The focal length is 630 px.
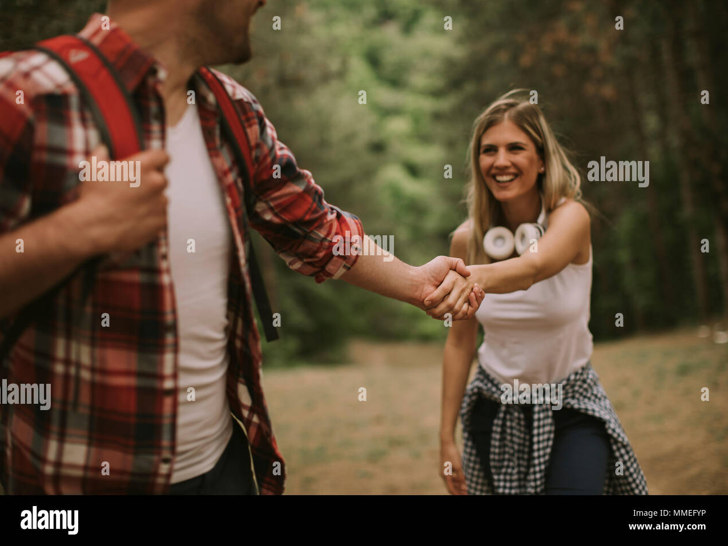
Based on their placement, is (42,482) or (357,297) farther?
(357,297)

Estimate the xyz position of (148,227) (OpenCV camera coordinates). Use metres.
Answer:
(-0.51, -0.11, 1.50)

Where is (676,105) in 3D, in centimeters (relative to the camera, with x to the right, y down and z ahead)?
(582, -312, 1177)

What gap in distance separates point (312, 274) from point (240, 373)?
1.72 feet

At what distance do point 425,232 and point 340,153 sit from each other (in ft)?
41.4

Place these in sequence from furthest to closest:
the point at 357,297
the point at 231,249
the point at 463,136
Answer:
the point at 357,297
the point at 463,136
the point at 231,249

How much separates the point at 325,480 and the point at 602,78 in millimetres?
12055

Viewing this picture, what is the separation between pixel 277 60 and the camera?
9.98m

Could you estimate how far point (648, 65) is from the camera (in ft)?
49.0

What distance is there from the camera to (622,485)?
2924 mm

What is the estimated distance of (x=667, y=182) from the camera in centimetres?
1524

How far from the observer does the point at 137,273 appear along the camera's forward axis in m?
1.62

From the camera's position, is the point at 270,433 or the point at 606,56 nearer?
the point at 270,433

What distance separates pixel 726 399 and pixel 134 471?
8.59 meters

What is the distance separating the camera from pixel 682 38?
1280 cm

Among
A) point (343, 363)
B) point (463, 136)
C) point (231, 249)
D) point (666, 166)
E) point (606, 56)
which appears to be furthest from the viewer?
point (343, 363)

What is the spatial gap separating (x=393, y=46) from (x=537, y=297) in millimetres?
34056

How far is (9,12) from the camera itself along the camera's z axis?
3970 mm

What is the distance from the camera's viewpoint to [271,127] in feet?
7.03

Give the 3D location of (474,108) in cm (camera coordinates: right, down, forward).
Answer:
(329, -492, 1885)

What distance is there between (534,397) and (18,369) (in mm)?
2200

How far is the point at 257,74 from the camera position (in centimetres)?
854
